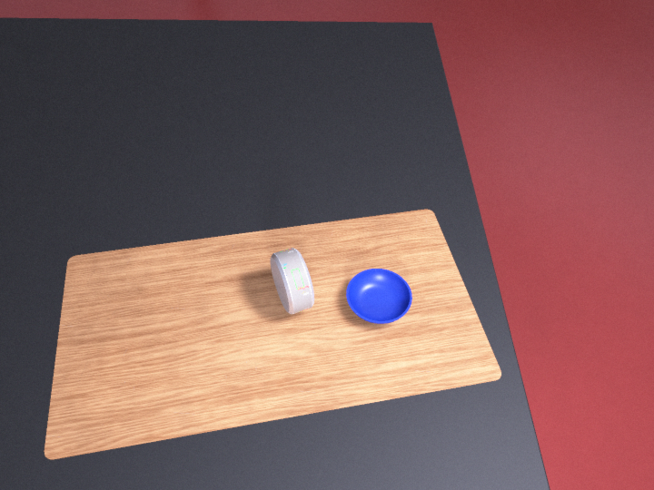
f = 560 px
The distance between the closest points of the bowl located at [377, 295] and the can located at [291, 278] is 4.6 cm.
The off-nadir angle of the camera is 39 deg.
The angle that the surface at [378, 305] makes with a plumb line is 90 deg.
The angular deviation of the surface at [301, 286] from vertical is 42 deg.
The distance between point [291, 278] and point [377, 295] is 14.2 cm.
